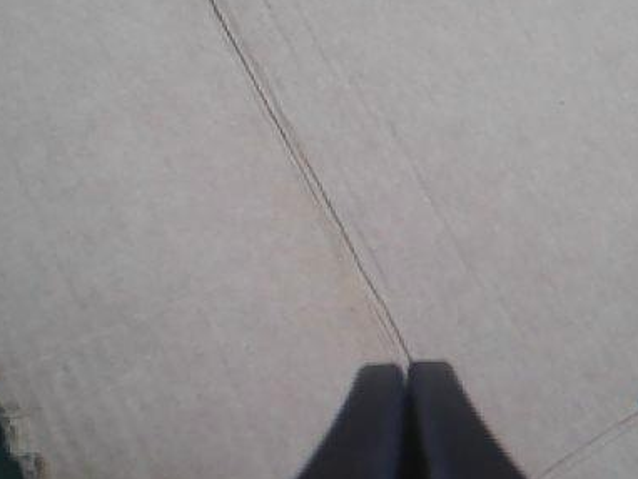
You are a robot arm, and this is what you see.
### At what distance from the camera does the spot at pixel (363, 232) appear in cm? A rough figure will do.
About 25cm from the camera.

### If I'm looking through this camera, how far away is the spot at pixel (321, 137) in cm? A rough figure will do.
26cm, roughly.

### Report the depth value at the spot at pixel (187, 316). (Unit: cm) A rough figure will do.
24cm.

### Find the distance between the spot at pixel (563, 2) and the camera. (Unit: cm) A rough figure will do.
The depth is 29cm.

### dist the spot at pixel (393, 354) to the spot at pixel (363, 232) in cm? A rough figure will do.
That's roughly 4cm.

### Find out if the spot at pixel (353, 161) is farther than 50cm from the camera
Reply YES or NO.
NO.

